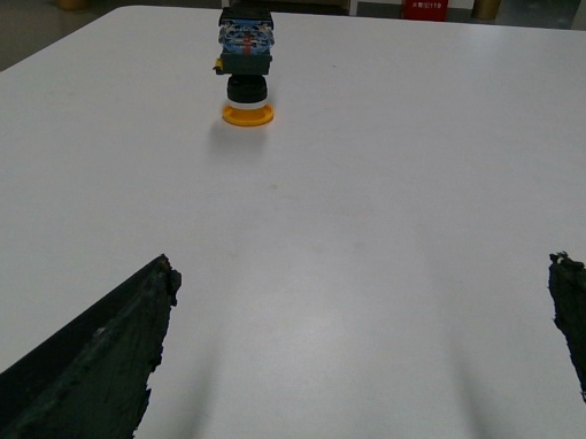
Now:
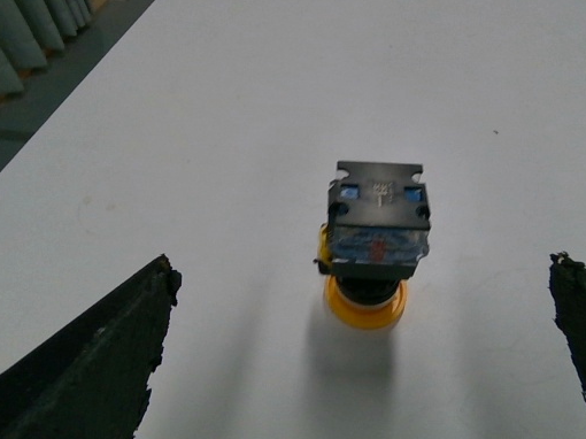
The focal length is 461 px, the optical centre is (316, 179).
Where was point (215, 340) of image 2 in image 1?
[149, 146]
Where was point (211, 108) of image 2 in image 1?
[138, 68]
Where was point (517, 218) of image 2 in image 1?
[347, 100]
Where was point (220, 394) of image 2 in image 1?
[154, 163]
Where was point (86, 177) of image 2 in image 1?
[43, 96]
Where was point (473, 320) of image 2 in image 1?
[318, 131]
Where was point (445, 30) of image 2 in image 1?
[304, 37]
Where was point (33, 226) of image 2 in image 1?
[4, 115]
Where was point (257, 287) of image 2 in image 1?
[177, 128]
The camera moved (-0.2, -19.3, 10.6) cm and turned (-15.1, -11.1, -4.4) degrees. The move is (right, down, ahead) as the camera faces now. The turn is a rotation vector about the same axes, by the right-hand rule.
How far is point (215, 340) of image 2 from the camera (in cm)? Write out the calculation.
Same point in image 1: (149, 146)
Lens distortion: small
With the camera's turn undone = (149, 146) rotated by (15.1, 11.1, 4.4) degrees = (246, 13)
Parallax in y = 13 - 340 = -327 px
Pixels from centre = 13 - 179 = -166 px
Depth = (focal length × move down - pixels from centre × move ahead) / parallax = (461 × (-19.3) - (-166) × 10.6) / (-327) = (-8897.3 - (-1759.6)) / (-327) = -7137.7 / (-327) = 21.8 cm
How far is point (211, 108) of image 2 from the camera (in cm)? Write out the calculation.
Same point in image 1: (138, 68)
Lens distortion: small
With the camera's turn undone = (138, 68) rotated by (15.1, 11.1, 4.4) degrees = (236, -74)
Parallax in y = -74 - 108 = -182 px
Pixels from centre = -74 - 179 = -253 px
Depth = (focal length × move down - pixels from centre × move ahead) / parallax = (461 × (-19.3) - (-253) × 10.6) / (-182) = (-8897.3 - (-2681.8)) / (-182) = -6215.5 / (-182) = 34.2 cm
